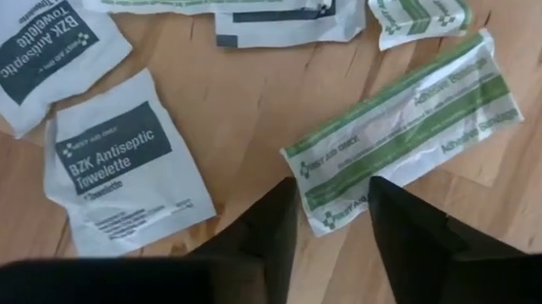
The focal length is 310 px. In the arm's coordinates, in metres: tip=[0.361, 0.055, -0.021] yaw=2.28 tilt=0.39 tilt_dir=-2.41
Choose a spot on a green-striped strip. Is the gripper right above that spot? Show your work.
Green-striped strip: pixel (409, 133)
Spot straight below the gripper: (337, 188)
Error right in the picture ≈ 0.021 m
Error up in the picture ≈ 0.019 m
Picture right, in the arm's axes = (cos(yaw), sin(yaw)) = (cos(2.28), sin(2.28)) = (-0.651, 0.759)
Picture up, in the arm's axes = (-sin(yaw), cos(yaw)) = (-0.759, -0.651)
Move = error right × picture right + error up × picture up = 0.021 × (-0.651, 0.759) + 0.019 × (-0.759, -0.651) = (-0.028, 0.004) m
New position = tip + move = (0.361, 0.055) + (-0.028, 0.004) = (0.333, 0.059) m
Distance to move = √((-0.028)² + 0.004²) = 0.028 m
Lined up (within 0.02 m)? 0.028 ≥ 0.02, so no
